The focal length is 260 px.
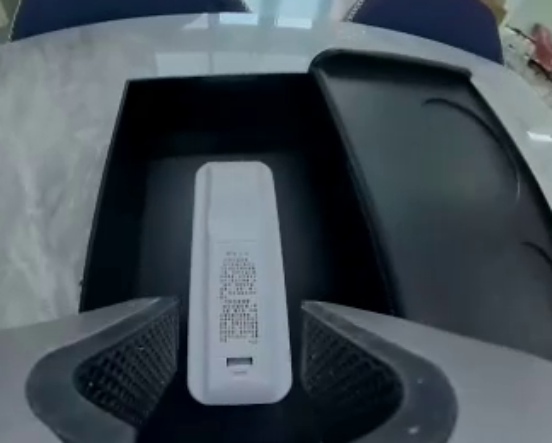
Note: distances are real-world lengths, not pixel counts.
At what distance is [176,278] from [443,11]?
2.112 feet

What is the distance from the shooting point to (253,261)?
0.435 feet

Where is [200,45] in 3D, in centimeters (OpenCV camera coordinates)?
(-8.3, -20.3, 24.5)

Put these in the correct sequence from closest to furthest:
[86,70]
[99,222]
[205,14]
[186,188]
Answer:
[99,222], [186,188], [86,70], [205,14]

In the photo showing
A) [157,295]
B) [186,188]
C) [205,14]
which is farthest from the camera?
[205,14]

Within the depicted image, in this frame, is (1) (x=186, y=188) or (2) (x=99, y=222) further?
(1) (x=186, y=188)

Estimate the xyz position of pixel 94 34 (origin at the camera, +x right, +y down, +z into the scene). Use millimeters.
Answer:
(-231, -238, 226)

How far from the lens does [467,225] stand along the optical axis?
0.399 ft

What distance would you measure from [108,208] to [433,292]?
0.150m

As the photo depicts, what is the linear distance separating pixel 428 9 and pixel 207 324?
2.047 feet

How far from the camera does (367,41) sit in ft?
1.039

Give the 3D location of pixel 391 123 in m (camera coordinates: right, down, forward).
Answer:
(0.067, -0.053, 0.137)

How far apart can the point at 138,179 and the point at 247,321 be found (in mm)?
111

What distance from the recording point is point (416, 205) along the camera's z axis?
0.119m

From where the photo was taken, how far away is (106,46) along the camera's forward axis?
21.9 centimetres

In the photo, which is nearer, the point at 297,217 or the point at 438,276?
the point at 438,276

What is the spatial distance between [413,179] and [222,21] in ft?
1.048

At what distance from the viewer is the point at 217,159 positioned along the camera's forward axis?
18.0 centimetres

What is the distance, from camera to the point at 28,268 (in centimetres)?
12.8

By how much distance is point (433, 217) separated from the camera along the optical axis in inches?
4.68

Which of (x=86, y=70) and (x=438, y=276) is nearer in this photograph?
(x=438, y=276)

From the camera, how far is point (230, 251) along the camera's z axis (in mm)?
132

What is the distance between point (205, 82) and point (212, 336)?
0.149 meters
